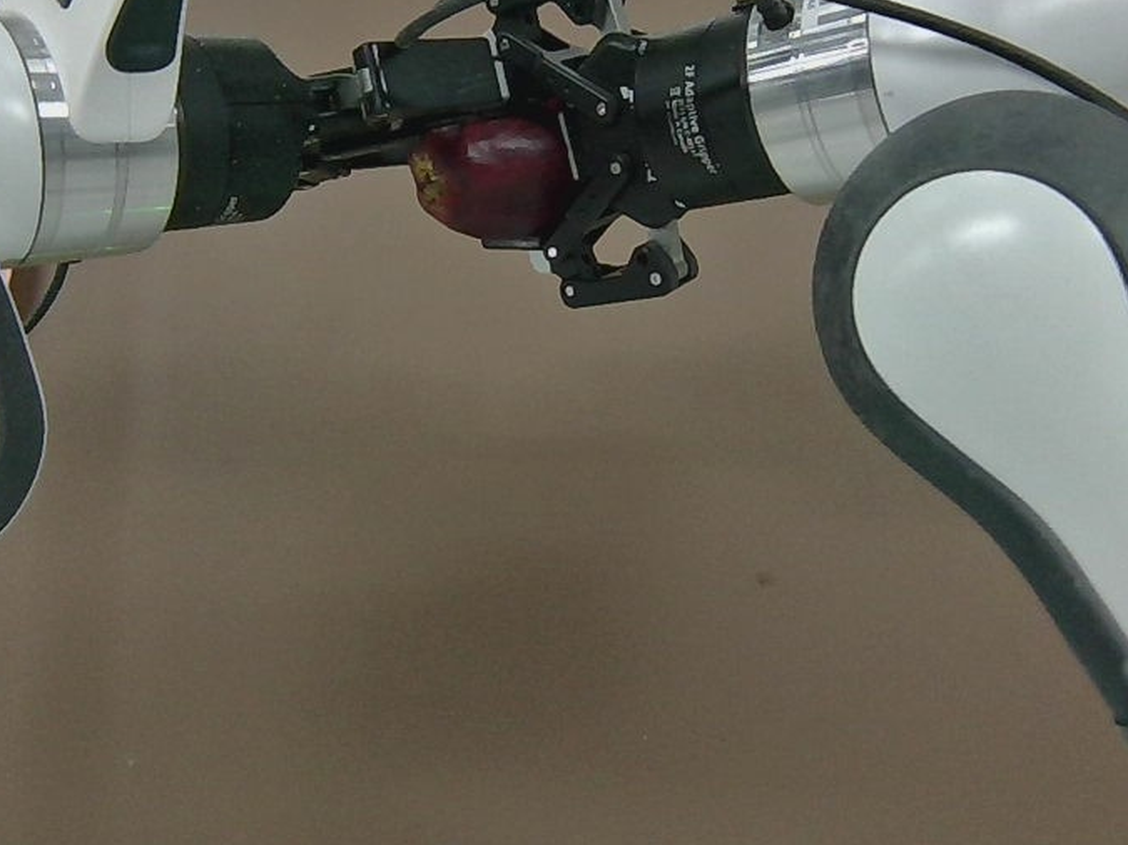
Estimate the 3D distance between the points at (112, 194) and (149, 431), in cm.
51.3
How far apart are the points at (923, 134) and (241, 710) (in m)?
0.720
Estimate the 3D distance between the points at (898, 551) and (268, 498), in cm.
47.2
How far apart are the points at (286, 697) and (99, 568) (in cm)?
16.8
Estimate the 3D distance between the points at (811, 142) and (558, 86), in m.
0.129
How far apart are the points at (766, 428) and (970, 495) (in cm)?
57.9
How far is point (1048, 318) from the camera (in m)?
0.269
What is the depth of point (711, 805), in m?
0.825
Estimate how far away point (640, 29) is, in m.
0.909
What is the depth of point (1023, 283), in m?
0.271
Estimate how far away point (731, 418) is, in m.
0.863
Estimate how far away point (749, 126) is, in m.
0.443
